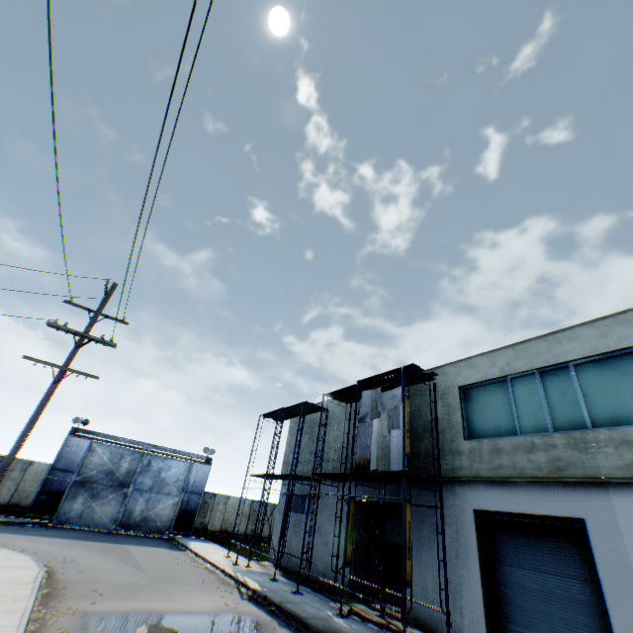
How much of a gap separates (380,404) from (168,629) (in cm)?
999

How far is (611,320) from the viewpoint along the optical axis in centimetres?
1062

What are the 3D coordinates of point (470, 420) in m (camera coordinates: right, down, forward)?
(6.57, 4.46, 13.52)

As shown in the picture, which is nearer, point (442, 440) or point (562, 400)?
point (562, 400)

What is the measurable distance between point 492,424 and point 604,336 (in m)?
4.97

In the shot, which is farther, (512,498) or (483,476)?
(483,476)

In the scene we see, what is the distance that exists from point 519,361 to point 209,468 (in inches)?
1073

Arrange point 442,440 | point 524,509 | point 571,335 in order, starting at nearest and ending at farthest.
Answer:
1. point 524,509
2. point 571,335
3. point 442,440

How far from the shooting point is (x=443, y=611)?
10422 mm

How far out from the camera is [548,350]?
11.9 metres

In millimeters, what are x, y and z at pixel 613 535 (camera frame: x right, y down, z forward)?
(8187, 6035, 8719)

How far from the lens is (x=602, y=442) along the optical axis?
31.4 ft

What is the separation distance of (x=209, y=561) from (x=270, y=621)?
9.41m

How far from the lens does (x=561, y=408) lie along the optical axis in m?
11.0

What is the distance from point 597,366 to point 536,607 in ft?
25.5

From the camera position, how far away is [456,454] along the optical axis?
13.2 metres

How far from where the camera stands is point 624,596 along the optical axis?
320 inches

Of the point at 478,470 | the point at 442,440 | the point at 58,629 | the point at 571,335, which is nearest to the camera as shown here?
the point at 58,629

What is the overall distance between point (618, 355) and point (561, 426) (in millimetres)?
2931

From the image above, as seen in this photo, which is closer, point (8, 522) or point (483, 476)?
point (483, 476)

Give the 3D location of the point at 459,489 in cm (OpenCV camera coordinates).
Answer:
(573, 692, 1269)

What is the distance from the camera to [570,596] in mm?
9156

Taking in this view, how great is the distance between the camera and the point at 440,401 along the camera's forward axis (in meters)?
14.9
